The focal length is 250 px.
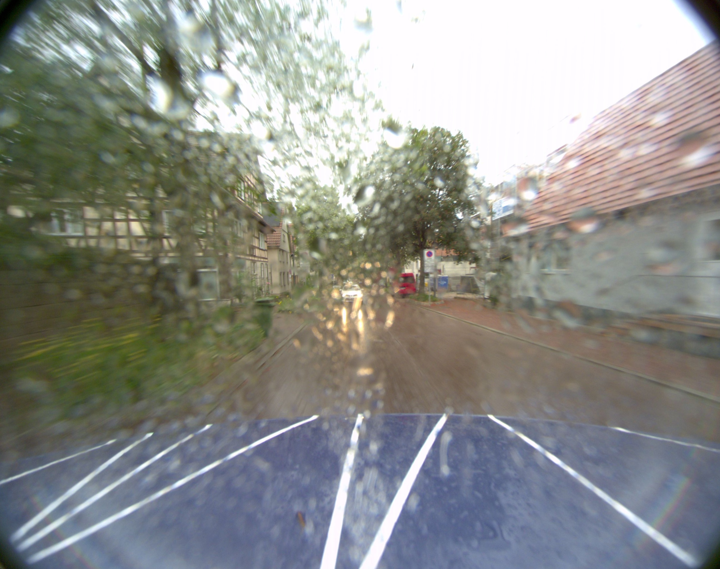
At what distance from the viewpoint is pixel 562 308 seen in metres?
8.12

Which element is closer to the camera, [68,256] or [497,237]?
[68,256]

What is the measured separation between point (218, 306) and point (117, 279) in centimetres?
801

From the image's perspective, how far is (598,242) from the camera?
6.87 m

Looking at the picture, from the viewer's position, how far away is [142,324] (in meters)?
6.48

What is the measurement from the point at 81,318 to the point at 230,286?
7.89 meters

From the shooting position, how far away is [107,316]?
221 inches

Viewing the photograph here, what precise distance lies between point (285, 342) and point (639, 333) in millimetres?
8137

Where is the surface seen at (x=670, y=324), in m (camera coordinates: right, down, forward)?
(5.64, 0.68, 4.62)

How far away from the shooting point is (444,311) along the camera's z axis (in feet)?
44.0

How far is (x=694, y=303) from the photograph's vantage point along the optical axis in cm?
499

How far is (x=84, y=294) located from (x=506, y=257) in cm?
2691

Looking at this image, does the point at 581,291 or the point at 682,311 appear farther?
the point at 581,291

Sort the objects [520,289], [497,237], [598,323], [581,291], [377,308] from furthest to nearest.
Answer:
[497,237] → [377,308] → [520,289] → [581,291] → [598,323]

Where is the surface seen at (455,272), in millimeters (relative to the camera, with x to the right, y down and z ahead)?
(13826, -2177, 36937)

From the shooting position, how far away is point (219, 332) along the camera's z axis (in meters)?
5.80

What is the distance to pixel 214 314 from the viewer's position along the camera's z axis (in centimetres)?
1320

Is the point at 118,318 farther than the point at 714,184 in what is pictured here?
Yes

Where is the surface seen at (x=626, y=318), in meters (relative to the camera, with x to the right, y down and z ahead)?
(6.37, 0.75, 6.07)

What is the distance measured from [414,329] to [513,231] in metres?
6.36

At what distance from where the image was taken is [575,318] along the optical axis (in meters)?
7.53

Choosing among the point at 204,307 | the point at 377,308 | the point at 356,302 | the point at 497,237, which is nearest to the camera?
the point at 204,307

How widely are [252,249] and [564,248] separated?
17035 mm
